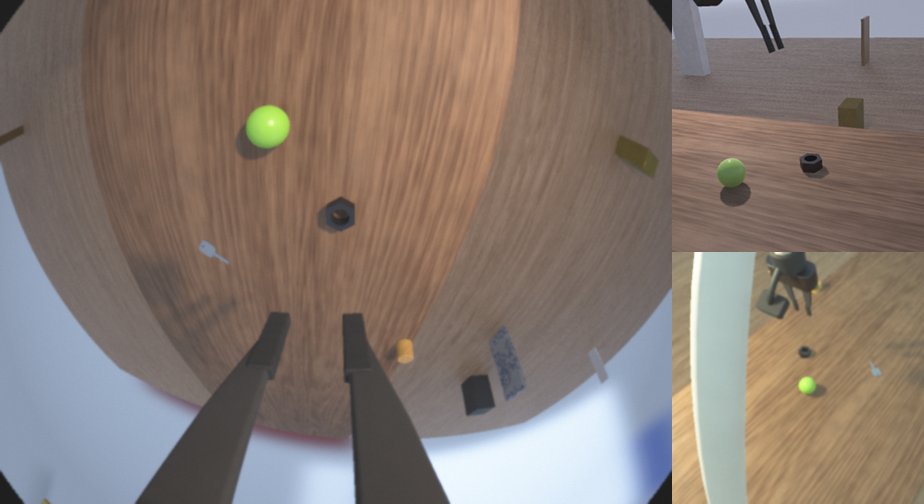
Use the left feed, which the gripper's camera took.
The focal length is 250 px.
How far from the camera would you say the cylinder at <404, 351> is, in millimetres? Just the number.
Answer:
401
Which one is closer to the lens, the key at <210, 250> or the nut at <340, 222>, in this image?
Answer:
nut
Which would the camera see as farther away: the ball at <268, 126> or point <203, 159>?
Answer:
point <203, 159>
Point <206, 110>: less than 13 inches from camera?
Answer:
yes
